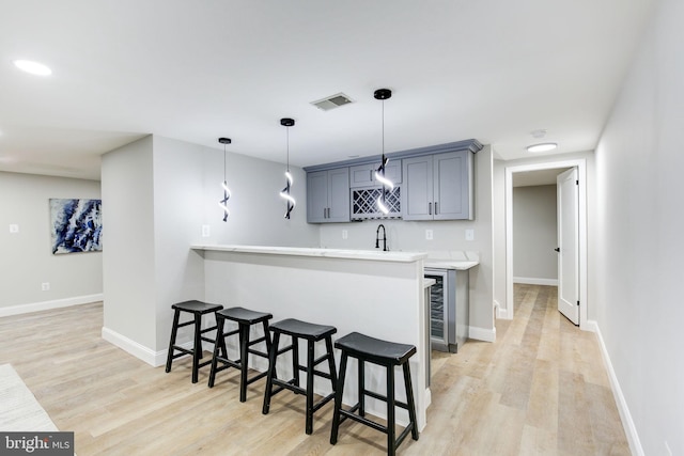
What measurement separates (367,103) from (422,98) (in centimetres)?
41

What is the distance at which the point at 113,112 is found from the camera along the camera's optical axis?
2.62 meters

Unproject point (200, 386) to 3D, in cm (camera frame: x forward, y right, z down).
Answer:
(285, -121, 135)

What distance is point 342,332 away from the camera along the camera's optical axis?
2.47m

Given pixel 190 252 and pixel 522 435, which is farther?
pixel 190 252

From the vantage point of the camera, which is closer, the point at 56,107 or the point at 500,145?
the point at 56,107

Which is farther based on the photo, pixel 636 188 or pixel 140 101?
pixel 140 101

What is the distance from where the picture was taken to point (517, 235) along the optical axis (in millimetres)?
7406

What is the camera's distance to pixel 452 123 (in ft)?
9.86

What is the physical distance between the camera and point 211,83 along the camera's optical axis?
2.16 m

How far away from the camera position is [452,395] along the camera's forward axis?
262 centimetres

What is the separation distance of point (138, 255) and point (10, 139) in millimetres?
1662

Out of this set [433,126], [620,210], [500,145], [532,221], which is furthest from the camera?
[532,221]

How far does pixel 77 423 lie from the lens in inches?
90.8

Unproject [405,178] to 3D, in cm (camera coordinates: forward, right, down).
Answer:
(414, 79, -61)

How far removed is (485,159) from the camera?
3801 millimetres

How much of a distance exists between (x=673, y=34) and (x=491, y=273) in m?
2.93

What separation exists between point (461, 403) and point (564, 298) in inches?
127

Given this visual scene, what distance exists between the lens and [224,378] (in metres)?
2.98

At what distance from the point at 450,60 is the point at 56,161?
5.05 meters

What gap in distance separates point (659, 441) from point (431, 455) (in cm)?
107

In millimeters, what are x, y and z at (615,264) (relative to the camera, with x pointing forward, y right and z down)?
(2631, 2159, 287)

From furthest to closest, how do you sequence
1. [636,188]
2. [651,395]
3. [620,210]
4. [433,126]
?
[433,126] > [620,210] > [636,188] > [651,395]
